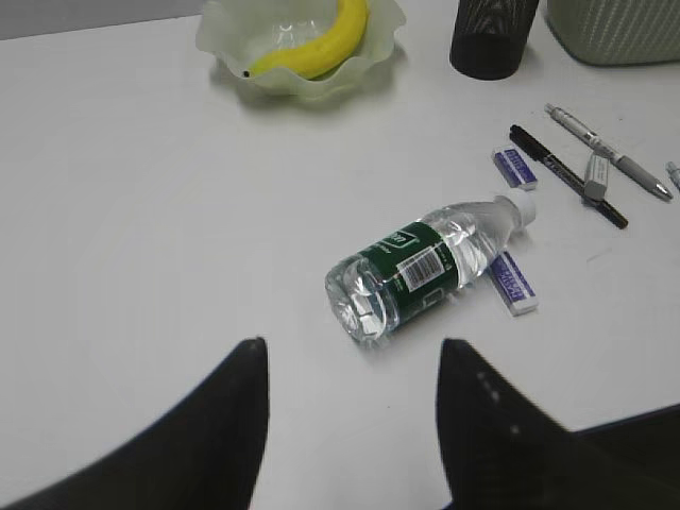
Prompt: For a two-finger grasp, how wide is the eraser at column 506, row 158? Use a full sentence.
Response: The physical width of the eraser at column 506, row 158 comes out to 2.2 cm.

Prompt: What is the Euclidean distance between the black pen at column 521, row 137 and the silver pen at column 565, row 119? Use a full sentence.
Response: The Euclidean distance from the black pen at column 521, row 137 to the silver pen at column 565, row 119 measures 5.6 cm.

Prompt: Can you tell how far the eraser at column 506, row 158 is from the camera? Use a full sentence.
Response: Looking through the camera, the eraser at column 506, row 158 is about 47.6 cm away.

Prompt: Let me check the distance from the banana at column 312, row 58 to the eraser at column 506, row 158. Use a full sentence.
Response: From the banana at column 312, row 58 to the eraser at column 506, row 158 it is 22.0 cm.

